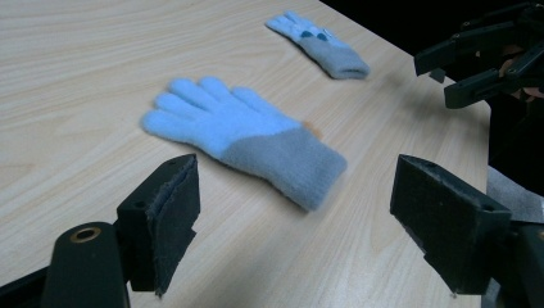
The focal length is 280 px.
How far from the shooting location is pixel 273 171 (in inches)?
6.24

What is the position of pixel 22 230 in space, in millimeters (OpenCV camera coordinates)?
(-106, 33, 117)

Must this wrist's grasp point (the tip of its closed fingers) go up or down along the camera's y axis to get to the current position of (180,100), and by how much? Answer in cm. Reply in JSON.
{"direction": "up", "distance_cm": 4.3}

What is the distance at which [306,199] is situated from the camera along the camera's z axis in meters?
0.156

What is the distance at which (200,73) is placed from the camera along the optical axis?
8.99 inches

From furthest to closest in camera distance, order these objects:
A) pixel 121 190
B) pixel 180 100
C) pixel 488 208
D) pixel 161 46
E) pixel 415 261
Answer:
1. pixel 161 46
2. pixel 180 100
3. pixel 415 261
4. pixel 121 190
5. pixel 488 208

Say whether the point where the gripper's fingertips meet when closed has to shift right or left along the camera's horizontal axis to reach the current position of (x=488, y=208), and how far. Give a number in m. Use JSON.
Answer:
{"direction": "right", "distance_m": 0.040}

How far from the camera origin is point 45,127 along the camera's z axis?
0.501 ft

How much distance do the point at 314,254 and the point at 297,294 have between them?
0.024 m

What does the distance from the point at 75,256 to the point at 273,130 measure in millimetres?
147

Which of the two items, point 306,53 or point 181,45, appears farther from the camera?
point 306,53

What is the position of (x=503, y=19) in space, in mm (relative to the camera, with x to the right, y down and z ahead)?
(224, -128, 265)

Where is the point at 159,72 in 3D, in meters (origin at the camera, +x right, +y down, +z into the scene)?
(-0.085, -0.062, 0.213)

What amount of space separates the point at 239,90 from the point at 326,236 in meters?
0.126

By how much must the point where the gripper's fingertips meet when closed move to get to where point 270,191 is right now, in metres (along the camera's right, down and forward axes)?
(-0.011, 0.017, 0.058)

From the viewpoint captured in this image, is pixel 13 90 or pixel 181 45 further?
pixel 181 45

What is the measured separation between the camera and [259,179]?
0.572ft

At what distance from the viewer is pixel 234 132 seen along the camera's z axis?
0.178 meters

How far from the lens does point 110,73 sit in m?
0.196

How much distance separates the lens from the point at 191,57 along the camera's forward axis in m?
0.240

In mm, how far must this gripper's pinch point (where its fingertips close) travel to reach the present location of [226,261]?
60

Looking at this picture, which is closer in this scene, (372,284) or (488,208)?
(488,208)

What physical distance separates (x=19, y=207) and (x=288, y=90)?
0.652ft

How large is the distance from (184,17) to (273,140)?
18.8 centimetres

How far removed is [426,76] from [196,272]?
39.2 centimetres

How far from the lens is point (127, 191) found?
14.3 cm

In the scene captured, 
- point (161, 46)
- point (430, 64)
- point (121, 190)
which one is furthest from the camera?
point (430, 64)
